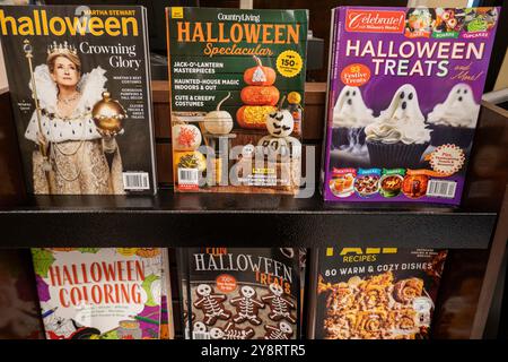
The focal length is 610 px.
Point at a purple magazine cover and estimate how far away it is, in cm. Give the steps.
Pixel: (404, 102)
Endpoints: (373, 199), (434, 9)
Size in pixels = √((434 - 373)² + (199 - 9)²) = 200 px
True size ≈ 28.0 cm
Distance from the camera = focal length × true size / size in pixels = 610 × 28.0 / 200 = 85.4 cm
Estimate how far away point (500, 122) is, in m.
0.832
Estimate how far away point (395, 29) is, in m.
0.822
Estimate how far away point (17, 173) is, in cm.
89.2
